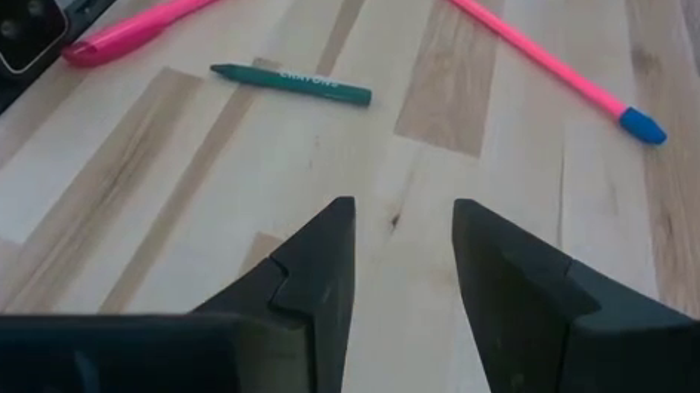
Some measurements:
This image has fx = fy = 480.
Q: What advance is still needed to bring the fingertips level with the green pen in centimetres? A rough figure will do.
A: 16 cm
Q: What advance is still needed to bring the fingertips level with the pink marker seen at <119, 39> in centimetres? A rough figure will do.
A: 17 cm
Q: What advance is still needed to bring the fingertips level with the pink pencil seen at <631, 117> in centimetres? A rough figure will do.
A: 16 cm
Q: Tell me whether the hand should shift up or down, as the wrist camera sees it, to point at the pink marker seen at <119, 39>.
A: up
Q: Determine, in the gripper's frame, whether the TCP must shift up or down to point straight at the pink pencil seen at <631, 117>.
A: down
